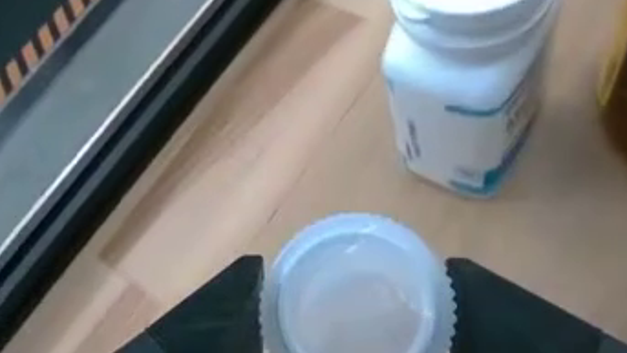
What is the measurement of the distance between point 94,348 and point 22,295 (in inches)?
1.70

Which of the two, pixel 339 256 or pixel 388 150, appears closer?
pixel 339 256

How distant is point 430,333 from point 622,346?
32 mm

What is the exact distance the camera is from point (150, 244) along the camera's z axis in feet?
0.90

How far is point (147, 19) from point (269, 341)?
1.63m

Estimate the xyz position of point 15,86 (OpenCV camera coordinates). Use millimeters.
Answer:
(-814, -244, 1593)

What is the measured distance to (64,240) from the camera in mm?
273

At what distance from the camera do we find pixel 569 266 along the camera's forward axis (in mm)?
188

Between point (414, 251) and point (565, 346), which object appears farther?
point (414, 251)

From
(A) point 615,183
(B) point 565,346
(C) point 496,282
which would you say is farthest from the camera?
(A) point 615,183

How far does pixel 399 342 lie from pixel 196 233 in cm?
18.8

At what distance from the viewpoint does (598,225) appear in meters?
0.19

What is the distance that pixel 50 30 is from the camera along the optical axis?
1.67 m

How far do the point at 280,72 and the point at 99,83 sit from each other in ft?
4.47

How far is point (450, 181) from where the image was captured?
197mm

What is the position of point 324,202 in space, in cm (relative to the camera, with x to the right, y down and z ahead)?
(0.4, 0.9, 21.6)

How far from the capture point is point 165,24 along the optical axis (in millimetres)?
1574

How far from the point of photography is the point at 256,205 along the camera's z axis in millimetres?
270

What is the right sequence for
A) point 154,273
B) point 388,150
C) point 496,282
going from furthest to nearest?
point 154,273 > point 388,150 > point 496,282

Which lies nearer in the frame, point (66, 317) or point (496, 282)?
point (496, 282)

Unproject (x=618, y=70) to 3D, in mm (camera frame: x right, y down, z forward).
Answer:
(91, -32, 178)

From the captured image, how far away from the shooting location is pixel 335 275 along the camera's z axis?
0.10 metres
